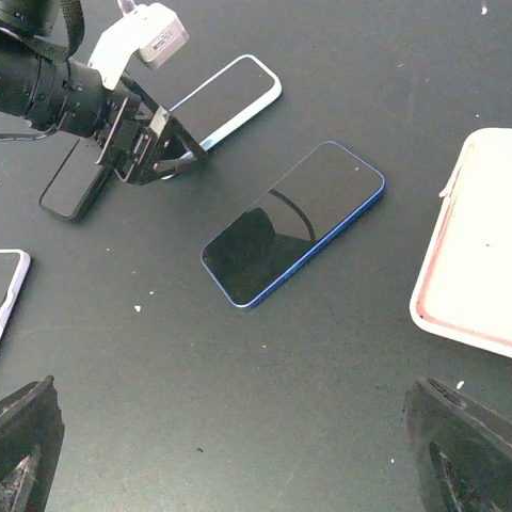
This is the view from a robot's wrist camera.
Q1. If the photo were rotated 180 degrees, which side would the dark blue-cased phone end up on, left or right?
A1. left

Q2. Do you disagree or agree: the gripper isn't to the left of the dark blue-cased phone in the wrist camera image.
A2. disagree

